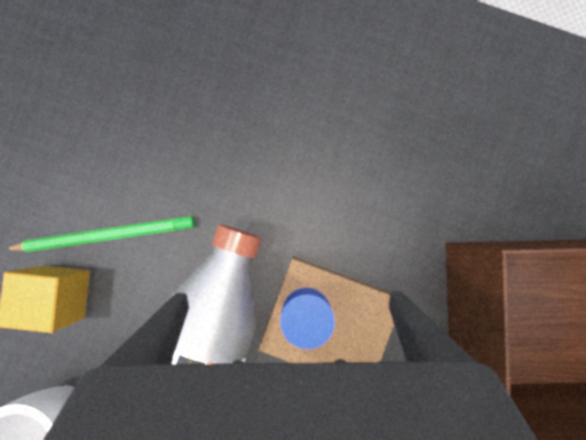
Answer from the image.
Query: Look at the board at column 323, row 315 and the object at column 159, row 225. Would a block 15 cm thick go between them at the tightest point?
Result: no
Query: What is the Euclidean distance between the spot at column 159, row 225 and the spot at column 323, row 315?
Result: roughly 13 cm
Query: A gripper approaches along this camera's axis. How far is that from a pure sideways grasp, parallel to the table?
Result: roughly 89 degrees
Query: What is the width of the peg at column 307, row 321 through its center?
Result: roughly 3 cm
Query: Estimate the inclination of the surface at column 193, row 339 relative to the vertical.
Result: roughly 88 degrees
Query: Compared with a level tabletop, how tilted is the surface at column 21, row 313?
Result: roughly 0 degrees
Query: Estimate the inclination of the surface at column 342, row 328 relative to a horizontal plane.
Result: roughly 0 degrees
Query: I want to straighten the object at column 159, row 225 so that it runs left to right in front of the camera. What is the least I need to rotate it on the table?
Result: roughly 8 degrees
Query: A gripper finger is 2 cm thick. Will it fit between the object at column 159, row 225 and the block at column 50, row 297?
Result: no
